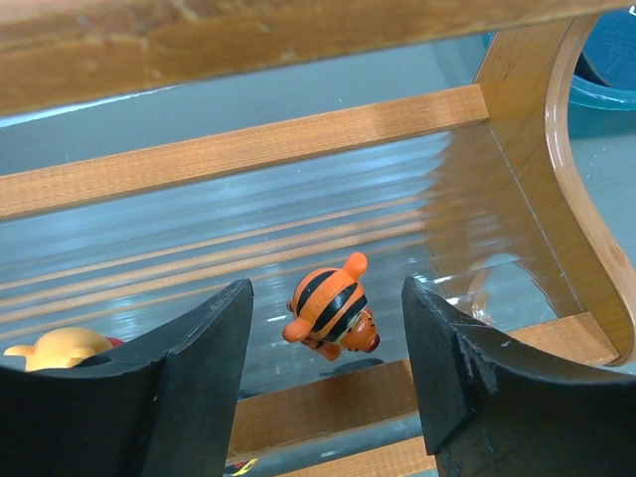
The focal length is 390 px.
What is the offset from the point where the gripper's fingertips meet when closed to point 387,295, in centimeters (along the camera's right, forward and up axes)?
(5.1, 16.7, -2.7)

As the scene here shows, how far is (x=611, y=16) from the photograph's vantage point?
1.323ft

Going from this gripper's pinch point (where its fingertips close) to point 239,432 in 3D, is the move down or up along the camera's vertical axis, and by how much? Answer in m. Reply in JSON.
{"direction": "down", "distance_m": 0.050}

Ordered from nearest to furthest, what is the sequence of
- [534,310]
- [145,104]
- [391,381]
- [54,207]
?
[391,381], [54,207], [534,310], [145,104]

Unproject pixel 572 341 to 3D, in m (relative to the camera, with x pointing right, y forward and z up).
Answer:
(0.098, 0.150, -0.040)

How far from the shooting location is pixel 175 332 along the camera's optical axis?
0.306ft

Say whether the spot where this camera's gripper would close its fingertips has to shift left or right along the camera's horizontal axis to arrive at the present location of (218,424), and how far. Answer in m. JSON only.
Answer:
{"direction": "left", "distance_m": 0.030}

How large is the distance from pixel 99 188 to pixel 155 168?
0.090ft

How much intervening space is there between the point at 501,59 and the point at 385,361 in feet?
0.703

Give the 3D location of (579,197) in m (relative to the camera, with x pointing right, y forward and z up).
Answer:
(0.106, 0.158, 0.017)

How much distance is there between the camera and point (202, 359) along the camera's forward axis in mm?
95

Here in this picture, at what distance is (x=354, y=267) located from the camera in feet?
0.391

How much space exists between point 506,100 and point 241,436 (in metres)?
0.184

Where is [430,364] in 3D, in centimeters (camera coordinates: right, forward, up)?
(3.0, 10.9, -3.5)

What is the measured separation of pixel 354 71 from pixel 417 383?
0.377 meters

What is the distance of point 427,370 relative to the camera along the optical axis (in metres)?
0.112

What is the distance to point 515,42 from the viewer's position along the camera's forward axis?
0.168 m

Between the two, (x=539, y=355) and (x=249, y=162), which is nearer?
(x=539, y=355)

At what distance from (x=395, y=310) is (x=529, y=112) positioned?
18.4 cm

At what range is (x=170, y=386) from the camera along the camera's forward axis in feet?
0.252

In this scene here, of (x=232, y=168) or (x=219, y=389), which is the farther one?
(x=232, y=168)

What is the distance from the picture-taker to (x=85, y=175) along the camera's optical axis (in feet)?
0.597

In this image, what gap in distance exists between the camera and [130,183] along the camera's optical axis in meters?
0.182

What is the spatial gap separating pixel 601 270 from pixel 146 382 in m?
0.161

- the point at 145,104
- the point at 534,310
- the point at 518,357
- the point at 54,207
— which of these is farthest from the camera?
the point at 145,104

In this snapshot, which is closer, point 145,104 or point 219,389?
point 219,389

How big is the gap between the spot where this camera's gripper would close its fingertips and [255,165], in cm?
7.5
